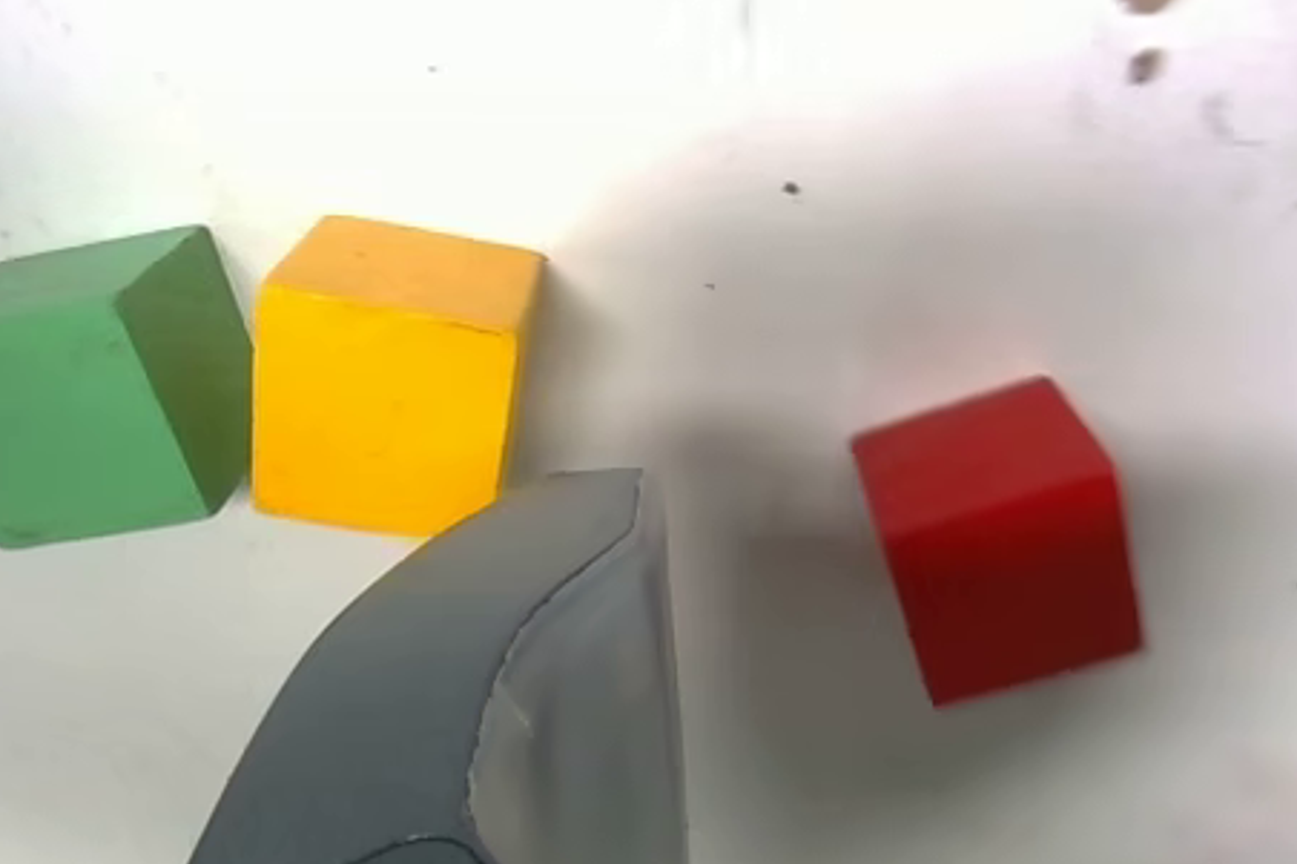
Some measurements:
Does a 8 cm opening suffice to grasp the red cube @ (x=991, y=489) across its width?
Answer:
yes
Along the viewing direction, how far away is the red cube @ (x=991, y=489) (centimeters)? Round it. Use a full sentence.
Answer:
Looking through the camera, the red cube @ (x=991, y=489) is about 19 cm away.
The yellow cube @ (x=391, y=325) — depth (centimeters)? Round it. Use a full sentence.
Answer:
Measured from the camera, the yellow cube @ (x=391, y=325) is 17 cm away.
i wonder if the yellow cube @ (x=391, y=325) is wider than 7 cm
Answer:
no
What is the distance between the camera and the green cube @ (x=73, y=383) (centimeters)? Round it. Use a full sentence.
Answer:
The green cube @ (x=73, y=383) is at a depth of 17 cm.
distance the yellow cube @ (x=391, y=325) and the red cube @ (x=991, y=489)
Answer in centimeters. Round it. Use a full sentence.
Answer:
A string stretched from the yellow cube @ (x=391, y=325) to the red cube @ (x=991, y=489) would measure 10 cm.
